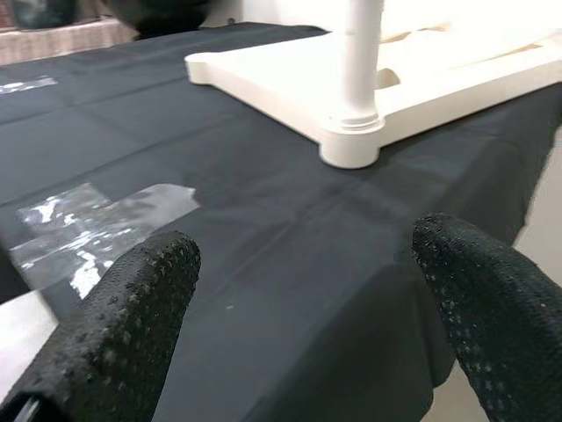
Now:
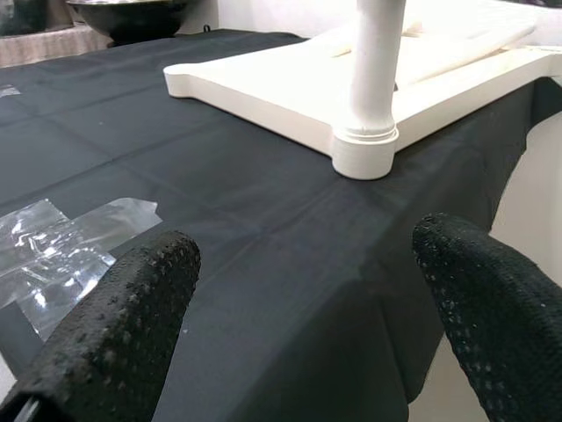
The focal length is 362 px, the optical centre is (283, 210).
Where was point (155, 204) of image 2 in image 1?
[192, 190]
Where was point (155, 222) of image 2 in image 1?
[193, 207]
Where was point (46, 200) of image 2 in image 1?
[89, 183]
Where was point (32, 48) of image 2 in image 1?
[61, 41]
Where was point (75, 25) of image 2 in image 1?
[102, 18]
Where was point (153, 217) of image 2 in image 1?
[190, 203]
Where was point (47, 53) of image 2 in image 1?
[75, 46]
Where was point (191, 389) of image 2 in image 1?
[238, 361]
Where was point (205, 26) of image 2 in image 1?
[230, 19]
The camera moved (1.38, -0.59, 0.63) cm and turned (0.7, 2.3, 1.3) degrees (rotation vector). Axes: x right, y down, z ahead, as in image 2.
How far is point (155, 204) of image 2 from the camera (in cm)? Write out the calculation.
In image 1: (192, 190)
Lens distortion: small
Without the rotation = (192, 190) rotated by (-0.7, -2.3, -1.3) degrees = (176, 196)
Disparity in x = 176 - 155 = 21 px
Pixels from centre = 176 - 283 = -107 px
Depth = (focal length * move right - pixels from centre * move ahead) / disparity = (362 * 1.38 - (-107) * 0.63) / 21 = (499.56 - (-67.41)) / 21 = 566.97 / 21 = 27.0 cm
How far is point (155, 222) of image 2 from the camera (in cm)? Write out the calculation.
In image 1: (193, 207)
Lens distortion: small
Without the rotation = (193, 207) rotated by (-0.7, -2.3, -1.3) degrees = (177, 214)
Disparity in x = 177 - 155 = 22 px
Pixels from centre = 177 - 283 = -106 px
Depth = (focal length * move right - pixels from centre * move ahead) / disparity = (362 * 1.38 - (-106) * 0.63) / 22 = (499.56 - (-66.78)) / 22 = 566.34 / 22 = 25.7 cm
